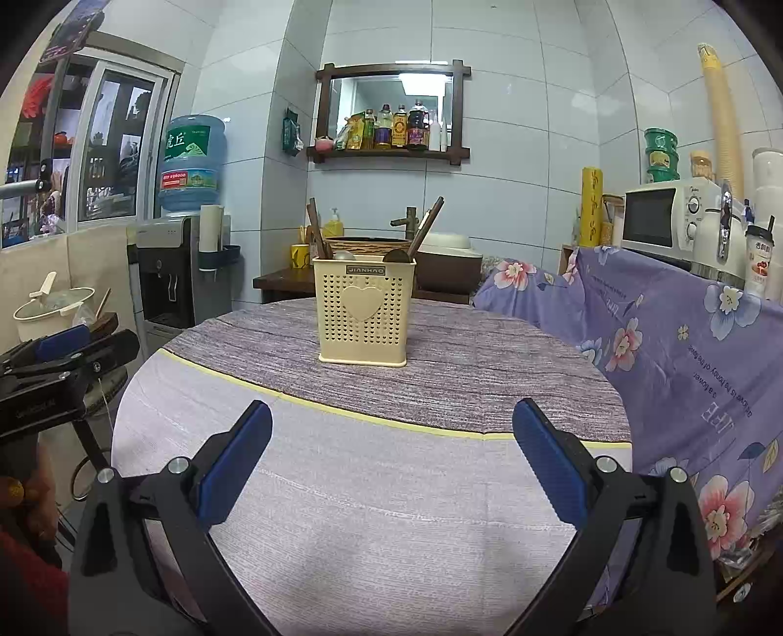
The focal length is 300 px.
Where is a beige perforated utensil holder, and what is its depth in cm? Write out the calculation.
Location: (362, 299)
Edge pixels: (317, 307), (408, 312)
Size in pixels = sqrt((408 - 317)^2 + (312 - 307)^2) = 91 px
Actual size ≈ 13.0 cm
Depth = focal length * actual size / size in pixels = 300 * 13.0 / 91 = 42.9 cm
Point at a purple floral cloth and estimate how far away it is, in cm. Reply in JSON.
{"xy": [626, 328], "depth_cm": 66.3}
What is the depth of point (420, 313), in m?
0.708
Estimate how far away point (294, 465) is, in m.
0.241
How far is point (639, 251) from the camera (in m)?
0.759
